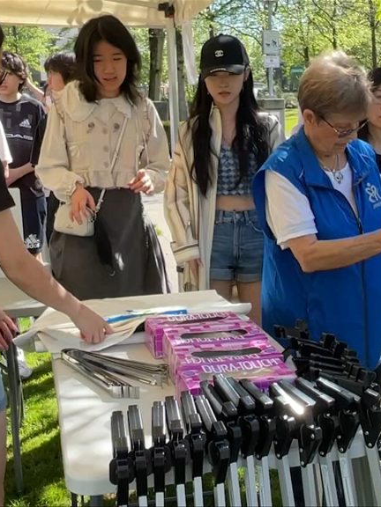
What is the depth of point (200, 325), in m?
2.020
